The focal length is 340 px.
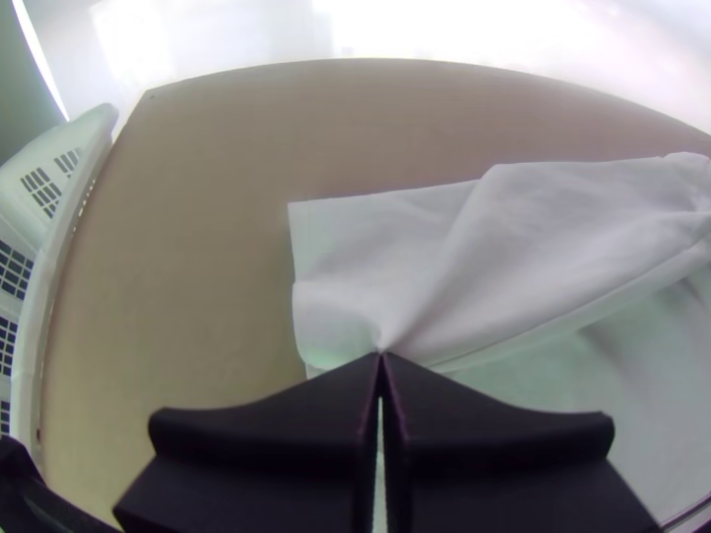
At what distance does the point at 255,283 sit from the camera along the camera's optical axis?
0.736 ft

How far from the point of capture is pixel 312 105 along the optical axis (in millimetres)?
314

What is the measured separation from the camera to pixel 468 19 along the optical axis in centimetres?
33.3

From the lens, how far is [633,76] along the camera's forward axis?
1.168ft

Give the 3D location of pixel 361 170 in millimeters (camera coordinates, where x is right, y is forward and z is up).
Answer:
(5, 271, 79)

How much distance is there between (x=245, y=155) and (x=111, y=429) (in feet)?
0.817

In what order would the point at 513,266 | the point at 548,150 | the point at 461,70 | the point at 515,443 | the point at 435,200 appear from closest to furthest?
1. the point at 515,443
2. the point at 513,266
3. the point at 435,200
4. the point at 548,150
5. the point at 461,70

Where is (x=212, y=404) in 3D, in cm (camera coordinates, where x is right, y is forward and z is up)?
(-9.0, 18.6, -8.4)

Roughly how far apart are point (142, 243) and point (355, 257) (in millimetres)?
178

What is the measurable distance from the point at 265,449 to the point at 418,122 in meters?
0.316

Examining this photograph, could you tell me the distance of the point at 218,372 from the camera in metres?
0.196

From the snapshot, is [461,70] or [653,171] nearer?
[653,171]

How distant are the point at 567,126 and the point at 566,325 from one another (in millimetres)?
260

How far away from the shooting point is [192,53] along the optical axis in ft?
1.142

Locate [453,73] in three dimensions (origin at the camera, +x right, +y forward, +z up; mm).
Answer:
(114, 350, 233)

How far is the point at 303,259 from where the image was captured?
224mm

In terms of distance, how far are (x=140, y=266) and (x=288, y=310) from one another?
13.2 centimetres

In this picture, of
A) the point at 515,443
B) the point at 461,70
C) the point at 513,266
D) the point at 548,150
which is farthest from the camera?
the point at 461,70

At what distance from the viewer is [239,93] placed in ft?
1.086

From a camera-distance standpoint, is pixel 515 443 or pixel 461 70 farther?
pixel 461 70

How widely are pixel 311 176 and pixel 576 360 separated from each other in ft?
0.791

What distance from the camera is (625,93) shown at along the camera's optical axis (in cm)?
38.9

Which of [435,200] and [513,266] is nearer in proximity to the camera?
[513,266]
